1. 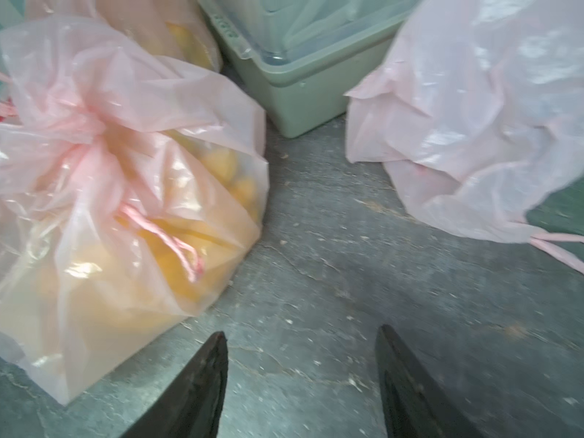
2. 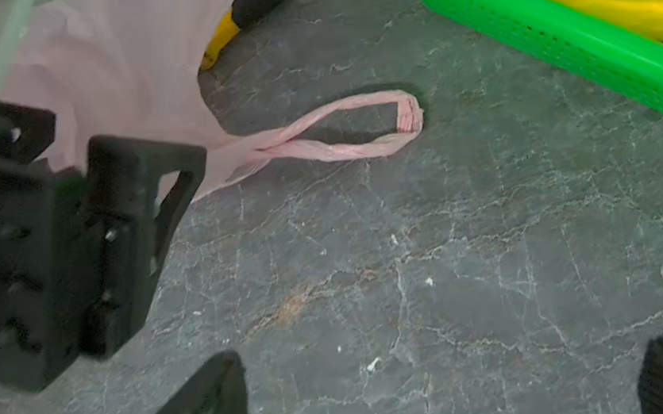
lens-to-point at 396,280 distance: 31 cm
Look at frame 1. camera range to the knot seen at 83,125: 14 cm
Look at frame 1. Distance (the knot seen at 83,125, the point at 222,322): 19 cm
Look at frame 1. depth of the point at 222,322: 25 cm
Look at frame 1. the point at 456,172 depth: 21 cm
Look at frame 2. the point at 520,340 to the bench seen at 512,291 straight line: 2 cm
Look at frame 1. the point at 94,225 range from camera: 14 cm
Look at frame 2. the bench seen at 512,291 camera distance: 28 cm
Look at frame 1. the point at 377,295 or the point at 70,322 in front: the point at 70,322
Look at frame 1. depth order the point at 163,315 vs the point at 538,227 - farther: the point at 538,227
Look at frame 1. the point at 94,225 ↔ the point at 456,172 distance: 27 cm
